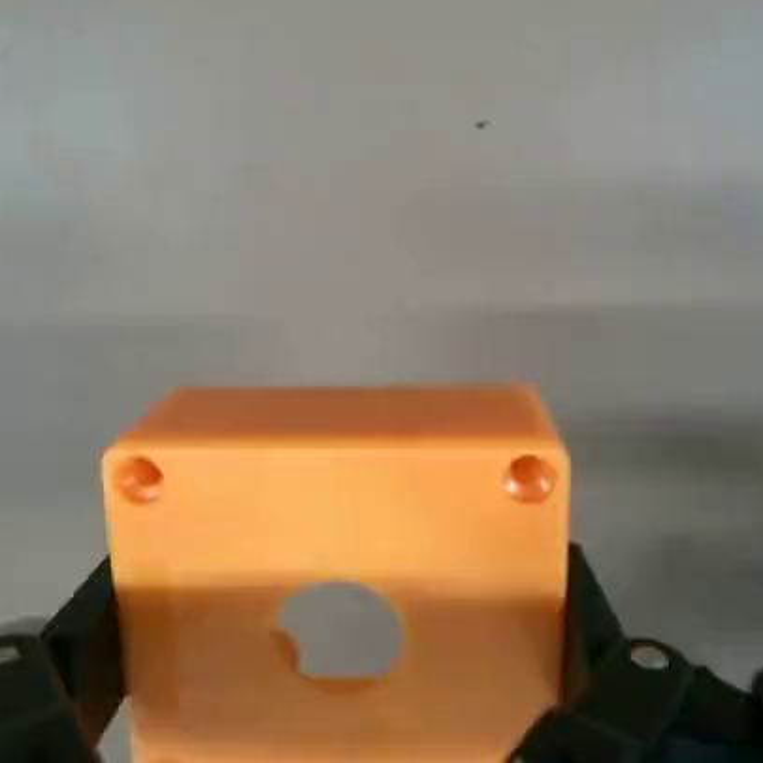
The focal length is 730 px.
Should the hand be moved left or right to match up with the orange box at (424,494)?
right
